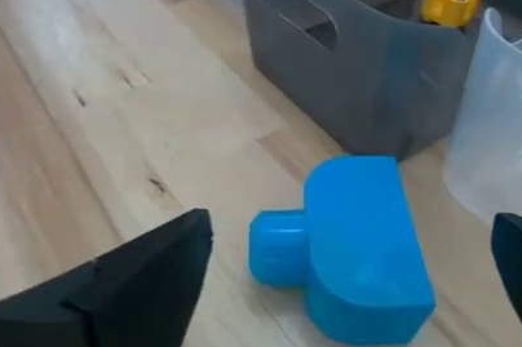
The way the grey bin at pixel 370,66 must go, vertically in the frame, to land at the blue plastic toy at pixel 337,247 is down.
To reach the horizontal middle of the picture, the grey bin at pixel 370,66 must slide left.
